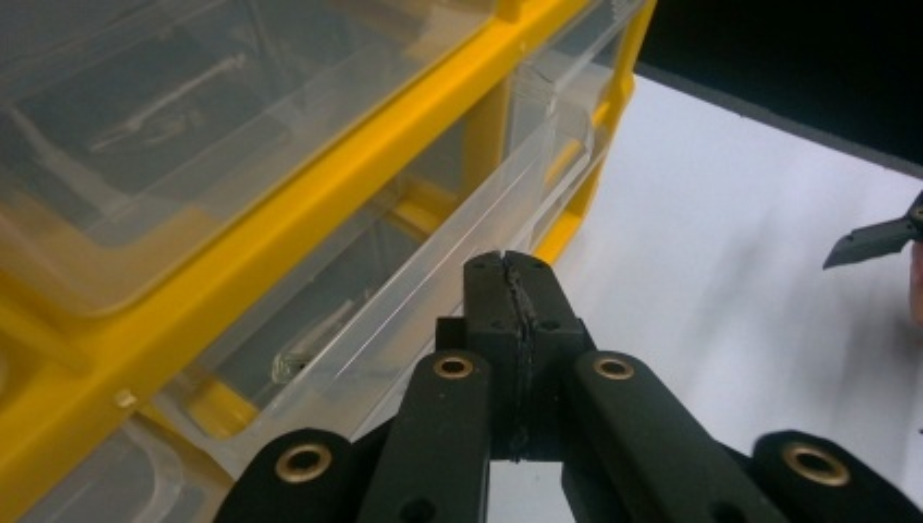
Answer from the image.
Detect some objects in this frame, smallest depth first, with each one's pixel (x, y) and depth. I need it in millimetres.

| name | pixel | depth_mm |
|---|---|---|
| clear plastic drawer | [577, 64] | 152 |
| dark pointed tool | [887, 238] | 258 |

